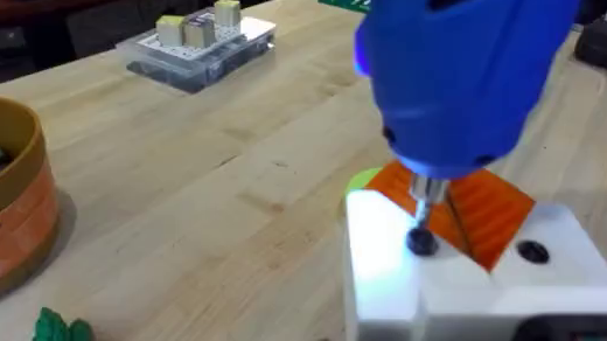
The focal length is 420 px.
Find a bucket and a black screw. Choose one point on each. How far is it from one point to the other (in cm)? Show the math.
Bucket: pixel (11, 217), depth ≈ 27.3 cm
Black screw: pixel (421, 242), depth ≈ 9.3 cm
Gap in the image plane ≈ 22.6 cm
Depth gap = 27.3 − 9.3 = 18.0 cm
Straight-line distance = √(gap in the image plane² + depth gap²) = √(22.6² + 18.0²) = 28.9 cm
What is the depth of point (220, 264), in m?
0.331
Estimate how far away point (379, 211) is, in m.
0.104
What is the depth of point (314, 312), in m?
0.306
